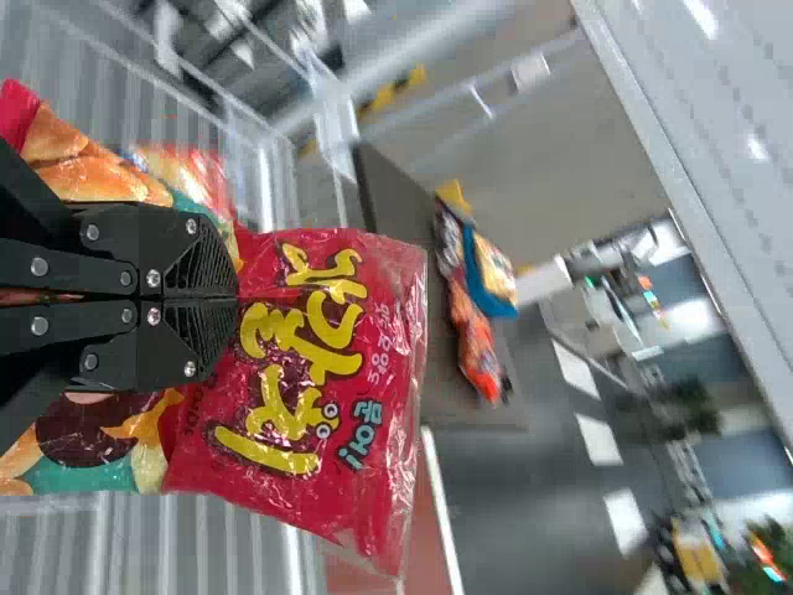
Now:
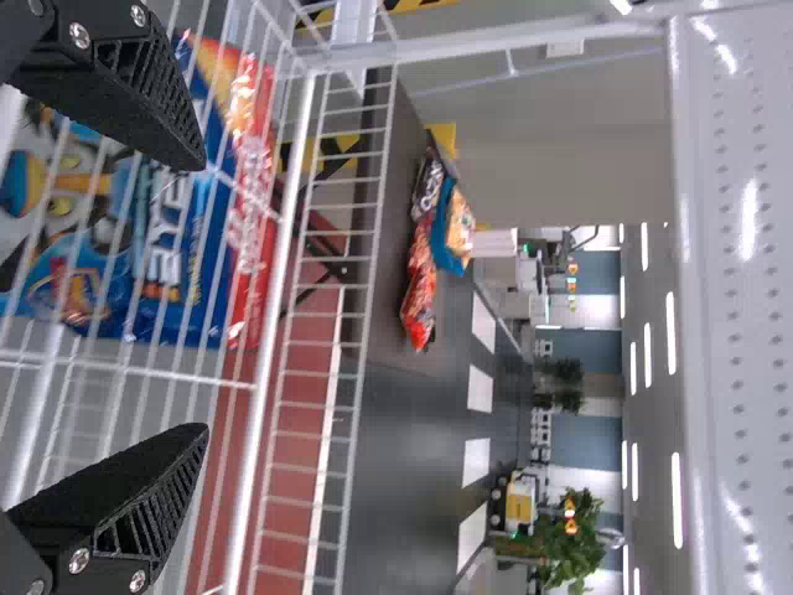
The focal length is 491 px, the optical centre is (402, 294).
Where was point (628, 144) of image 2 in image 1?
[631, 133]
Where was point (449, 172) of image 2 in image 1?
[464, 222]
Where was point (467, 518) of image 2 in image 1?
[639, 588]
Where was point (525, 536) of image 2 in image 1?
[721, 592]
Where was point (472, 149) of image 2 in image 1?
[482, 195]
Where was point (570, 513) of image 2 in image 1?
[762, 551]
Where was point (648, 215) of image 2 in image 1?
hidden
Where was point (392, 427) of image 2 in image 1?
[515, 505]
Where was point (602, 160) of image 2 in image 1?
[612, 158]
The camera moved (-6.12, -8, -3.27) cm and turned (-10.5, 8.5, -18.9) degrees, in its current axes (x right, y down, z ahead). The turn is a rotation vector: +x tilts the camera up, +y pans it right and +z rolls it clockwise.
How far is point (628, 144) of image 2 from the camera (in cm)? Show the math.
Same point in image 1: (631, 133)
Lens distortion: small
Without the rotation = (631, 133) rotated by (10.5, -8.5, 18.9) degrees = (613, 116)
Disparity in y = 116 - 144 = -28 px
Pixels from centre = 116 - 294 = -178 px
Depth = (focal length × move down - pixels from centre × move ahead) / disparity = (491 × (-8) - (-178) × (-3.27)) / (-28) = (-3928 - 582.06) / (-28) = -4510.06 / (-28) = 161.1 cm
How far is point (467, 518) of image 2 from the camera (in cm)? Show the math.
Same point in image 1: (639, 588)
Lens distortion: small
Without the rotation = (639, 588) rotated by (10.5, -8.5, 18.9) degrees = (460, 509)
Disparity in y = 509 - 518 = -9 px, too small to triangulate
Depth by eye ≈ 579.6 cm
